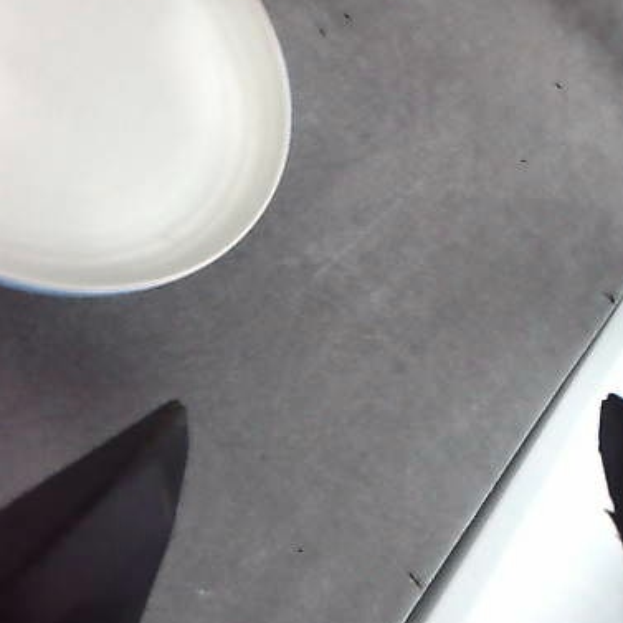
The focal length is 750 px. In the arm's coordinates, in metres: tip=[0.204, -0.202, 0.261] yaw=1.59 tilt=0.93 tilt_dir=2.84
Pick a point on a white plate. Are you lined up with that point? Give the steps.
White plate: pixel (37, 73)
Where the gripper would land if lowered straight down: (183, 568)
Gap right in the image ≈ -0.092 m
Gap up in the image ≈ 0.175 m
Image right, in the arm's axes = (cos(yaw), sin(yaw)) = (cos(1.59), sin(1.59)) = (-0.019, 1.000)
Image up, in the arm's axes = (-sin(yaw), cos(yaw)) = (-1.000, -0.019)
Move = gap right × image right + gap up × image up = -0.092 × (-0.019, 1.000) + 0.175 × (-1.000, -0.019) = (-0.173, -0.095) m
Goal = tip + move = (0.204, -0.202) + (-0.173, -0.095) = (0.031, -0.297) m
Distance to move = √((-0.173)² + (-0.095)²) = 0.197 m
Lined up (within 0.02 m)? 0.197 ≥ 0.02, so no
